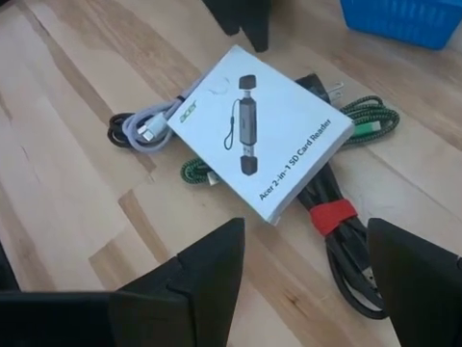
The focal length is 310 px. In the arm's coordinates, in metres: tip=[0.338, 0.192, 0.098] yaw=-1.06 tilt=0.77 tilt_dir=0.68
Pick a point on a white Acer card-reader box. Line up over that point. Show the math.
White Acer card-reader box: at (256, 130)
Going straight down, the gripper lands at: (319, 267)
Offset right in the image ~ -0.037 m
Offset up in the image ~ 0.087 m
Image right, in the arm's axes = (cos(yaw), sin(yaw)) = (cos(-1.06), sin(-1.06)) = (0.489, -0.872)
Image up, in the arm's axes = (-sin(yaw), cos(yaw)) = (0.872, 0.489)
Move = offset right * image right + offset up * image up = -0.037 * (0.489, -0.872) + 0.087 * (0.872, 0.489) = (0.058, 0.075) m
Goal = tip + move = (0.338, 0.192) + (0.058, 0.075) = (0.396, 0.267) m
Distance to move = sqrt(0.058**2 + 0.075**2) = 0.095 m
Already lined up (within 0.02 m)? 0.095 >= 0.02, so no
